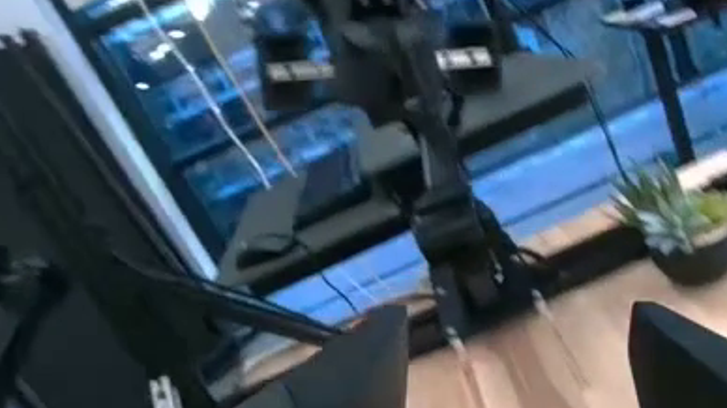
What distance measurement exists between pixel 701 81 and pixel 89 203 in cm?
333.4

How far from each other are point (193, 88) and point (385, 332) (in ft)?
12.38

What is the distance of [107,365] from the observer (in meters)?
2.72

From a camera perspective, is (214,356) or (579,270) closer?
(579,270)

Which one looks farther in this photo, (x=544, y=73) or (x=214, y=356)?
(x=544, y=73)

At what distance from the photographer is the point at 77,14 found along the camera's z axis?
140.01 inches

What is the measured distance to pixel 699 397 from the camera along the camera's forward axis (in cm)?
7.2

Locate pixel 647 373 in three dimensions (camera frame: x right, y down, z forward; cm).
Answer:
(4.5, 2.7, 8.9)

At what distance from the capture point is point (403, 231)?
1.07 metres

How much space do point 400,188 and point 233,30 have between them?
280.1 cm

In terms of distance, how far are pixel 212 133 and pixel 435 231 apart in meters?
3.27

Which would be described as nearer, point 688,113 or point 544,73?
point 544,73

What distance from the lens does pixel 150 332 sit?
69.9cm

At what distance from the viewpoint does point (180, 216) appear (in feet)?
12.20

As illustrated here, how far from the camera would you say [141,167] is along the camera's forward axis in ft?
11.81

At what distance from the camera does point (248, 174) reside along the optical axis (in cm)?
380.4

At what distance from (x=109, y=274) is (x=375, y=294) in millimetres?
384

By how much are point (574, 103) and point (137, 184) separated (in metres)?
3.00

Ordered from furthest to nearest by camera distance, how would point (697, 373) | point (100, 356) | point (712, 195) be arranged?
point (100, 356) → point (712, 195) → point (697, 373)

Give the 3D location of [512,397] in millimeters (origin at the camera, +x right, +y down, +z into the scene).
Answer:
(143, 187, 563)

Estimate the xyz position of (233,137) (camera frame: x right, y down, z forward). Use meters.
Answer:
(-0.738, -0.386, 3.761)

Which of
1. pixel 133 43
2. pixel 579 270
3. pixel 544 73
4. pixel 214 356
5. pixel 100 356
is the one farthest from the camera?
pixel 133 43

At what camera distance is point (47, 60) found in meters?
3.35
